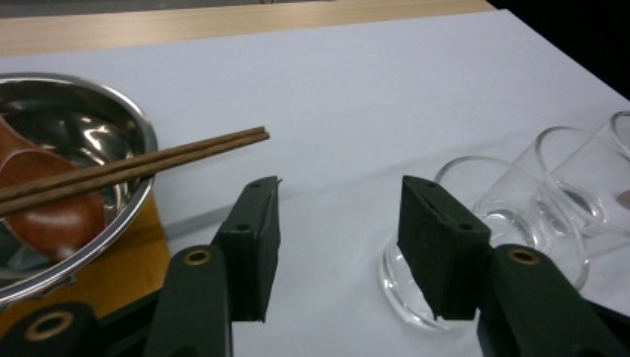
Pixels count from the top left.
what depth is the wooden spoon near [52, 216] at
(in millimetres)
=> 167
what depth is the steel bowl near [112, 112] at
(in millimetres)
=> 190
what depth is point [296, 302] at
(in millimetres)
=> 189
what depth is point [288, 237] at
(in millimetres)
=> 212
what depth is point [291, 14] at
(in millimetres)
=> 414
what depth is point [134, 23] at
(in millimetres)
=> 344
